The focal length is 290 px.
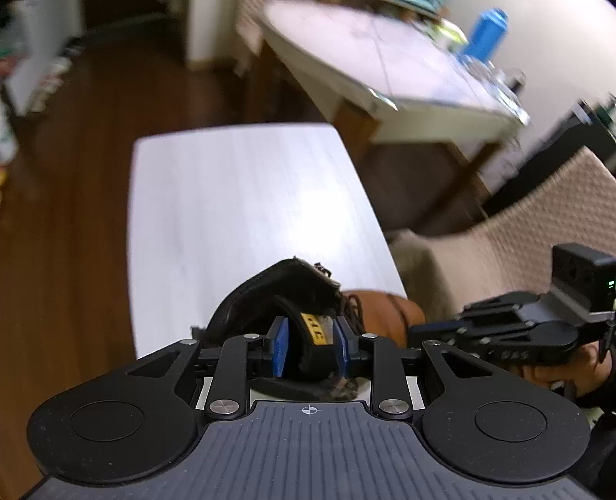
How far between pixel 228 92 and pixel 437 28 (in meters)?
1.223

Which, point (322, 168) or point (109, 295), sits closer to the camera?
point (322, 168)

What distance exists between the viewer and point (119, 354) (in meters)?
0.793

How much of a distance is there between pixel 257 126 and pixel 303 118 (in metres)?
1.120

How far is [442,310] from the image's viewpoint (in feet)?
2.639

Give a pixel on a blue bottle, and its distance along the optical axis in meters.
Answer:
(482, 34), 0.775 meters

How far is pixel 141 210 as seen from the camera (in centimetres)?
37.9

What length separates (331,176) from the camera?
49.9 centimetres

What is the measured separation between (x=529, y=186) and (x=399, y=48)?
1.052 metres

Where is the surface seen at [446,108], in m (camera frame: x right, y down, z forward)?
(0.365, -0.376, 0.627)

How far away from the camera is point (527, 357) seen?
14.7 cm

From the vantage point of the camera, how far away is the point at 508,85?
0.921 meters

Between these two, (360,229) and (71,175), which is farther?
(71,175)

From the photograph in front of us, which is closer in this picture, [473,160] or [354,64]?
[354,64]

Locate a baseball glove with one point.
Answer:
[380, 307]

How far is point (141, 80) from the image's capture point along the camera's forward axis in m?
1.408

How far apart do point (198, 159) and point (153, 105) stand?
131.7 cm

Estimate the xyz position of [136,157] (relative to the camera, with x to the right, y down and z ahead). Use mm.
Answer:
(-295, -161, 415)

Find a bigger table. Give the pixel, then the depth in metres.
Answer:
(385,77), 0.567 metres

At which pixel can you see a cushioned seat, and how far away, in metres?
(519, 246), 0.807 metres

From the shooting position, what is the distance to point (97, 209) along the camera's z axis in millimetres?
984
